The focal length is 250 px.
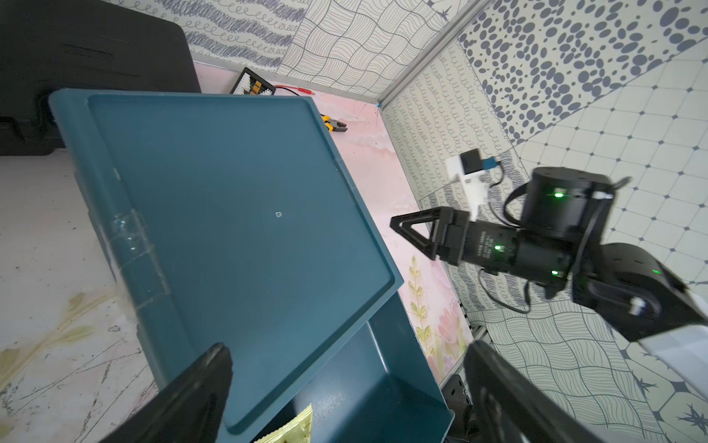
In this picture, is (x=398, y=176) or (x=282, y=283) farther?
(x=398, y=176)

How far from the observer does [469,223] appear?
318 mm

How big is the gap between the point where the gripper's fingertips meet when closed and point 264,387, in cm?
8.1

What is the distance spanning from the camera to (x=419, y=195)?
2.709ft

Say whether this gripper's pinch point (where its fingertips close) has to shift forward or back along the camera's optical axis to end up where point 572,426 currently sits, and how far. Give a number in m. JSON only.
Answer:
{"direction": "back", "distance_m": 0.036}

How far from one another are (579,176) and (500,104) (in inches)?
17.80

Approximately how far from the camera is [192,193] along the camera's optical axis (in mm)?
156

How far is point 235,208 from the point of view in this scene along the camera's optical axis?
0.557 ft

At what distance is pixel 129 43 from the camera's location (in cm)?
32.3

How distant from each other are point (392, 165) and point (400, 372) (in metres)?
0.552

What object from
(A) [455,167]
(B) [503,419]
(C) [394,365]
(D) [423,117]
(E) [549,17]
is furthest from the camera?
(D) [423,117]

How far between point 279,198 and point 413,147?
0.702 meters

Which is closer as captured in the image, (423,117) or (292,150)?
(292,150)

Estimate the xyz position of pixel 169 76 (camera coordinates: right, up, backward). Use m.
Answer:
(-0.247, 0.179, -0.341)

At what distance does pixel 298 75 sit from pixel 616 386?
38.50 inches

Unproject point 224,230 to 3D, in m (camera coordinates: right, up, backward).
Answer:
(-0.080, -0.009, -0.160)

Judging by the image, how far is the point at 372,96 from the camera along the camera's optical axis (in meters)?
0.831

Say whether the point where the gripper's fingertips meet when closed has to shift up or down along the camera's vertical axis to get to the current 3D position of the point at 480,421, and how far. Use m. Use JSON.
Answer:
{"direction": "down", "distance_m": 0.018}

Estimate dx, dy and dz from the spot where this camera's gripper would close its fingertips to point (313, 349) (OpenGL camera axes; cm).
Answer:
(-2.5, -3.4, -7.3)

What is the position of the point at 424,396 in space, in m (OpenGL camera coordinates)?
(0.078, -0.175, -0.256)

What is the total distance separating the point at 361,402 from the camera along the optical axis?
0.252 metres

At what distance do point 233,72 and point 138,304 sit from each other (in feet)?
1.625

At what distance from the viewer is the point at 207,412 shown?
82 millimetres

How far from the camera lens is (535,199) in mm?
269

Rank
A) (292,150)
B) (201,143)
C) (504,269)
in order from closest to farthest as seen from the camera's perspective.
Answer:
1. (201,143)
2. (292,150)
3. (504,269)

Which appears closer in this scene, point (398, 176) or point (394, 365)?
point (394, 365)

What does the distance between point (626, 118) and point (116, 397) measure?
0.869 metres
